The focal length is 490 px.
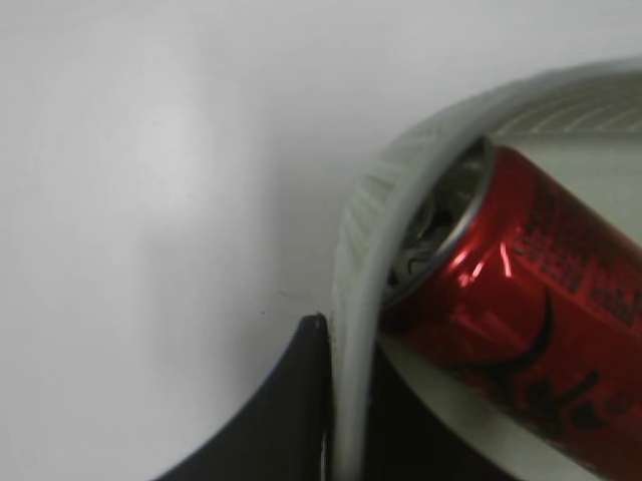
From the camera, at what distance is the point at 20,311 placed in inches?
8.90

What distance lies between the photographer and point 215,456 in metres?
0.07

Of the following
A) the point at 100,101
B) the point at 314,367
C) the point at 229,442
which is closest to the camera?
the point at 229,442

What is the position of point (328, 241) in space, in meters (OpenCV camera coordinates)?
(0.004, 0.009, 0.257)

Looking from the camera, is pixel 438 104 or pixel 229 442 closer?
pixel 229 442

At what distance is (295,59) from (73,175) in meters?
0.12

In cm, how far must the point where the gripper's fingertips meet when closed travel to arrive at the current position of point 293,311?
14.0

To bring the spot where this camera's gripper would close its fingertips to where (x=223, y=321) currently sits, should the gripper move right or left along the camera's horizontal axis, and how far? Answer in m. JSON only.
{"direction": "left", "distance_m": 0.052}

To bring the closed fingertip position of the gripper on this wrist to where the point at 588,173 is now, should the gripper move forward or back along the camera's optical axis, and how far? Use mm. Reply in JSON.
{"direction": "forward", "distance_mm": 76}

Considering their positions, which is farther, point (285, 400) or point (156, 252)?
point (156, 252)

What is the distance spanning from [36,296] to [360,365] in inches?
7.53

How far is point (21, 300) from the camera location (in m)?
0.23

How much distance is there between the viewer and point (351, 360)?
95 mm

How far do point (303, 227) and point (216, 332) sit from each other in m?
0.07

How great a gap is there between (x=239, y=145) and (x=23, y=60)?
9.6 cm

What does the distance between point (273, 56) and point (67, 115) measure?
0.10 metres

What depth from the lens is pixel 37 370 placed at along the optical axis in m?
0.23

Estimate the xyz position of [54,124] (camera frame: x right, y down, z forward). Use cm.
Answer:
(-11.6, -4.3, 21.7)

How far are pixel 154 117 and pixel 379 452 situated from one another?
0.20 metres

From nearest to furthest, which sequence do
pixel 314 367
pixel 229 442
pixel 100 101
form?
pixel 229 442
pixel 314 367
pixel 100 101

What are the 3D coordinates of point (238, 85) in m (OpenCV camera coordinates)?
(-0.039, -0.065, 0.234)

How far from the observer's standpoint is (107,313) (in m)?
0.24

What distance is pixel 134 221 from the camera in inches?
9.14

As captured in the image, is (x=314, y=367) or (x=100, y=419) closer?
(x=314, y=367)

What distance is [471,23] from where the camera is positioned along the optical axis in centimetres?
24.7

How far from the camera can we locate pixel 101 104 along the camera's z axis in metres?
0.22

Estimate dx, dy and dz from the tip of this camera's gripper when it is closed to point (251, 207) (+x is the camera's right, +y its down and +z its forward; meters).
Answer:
(-0.037, -0.043, 0.125)
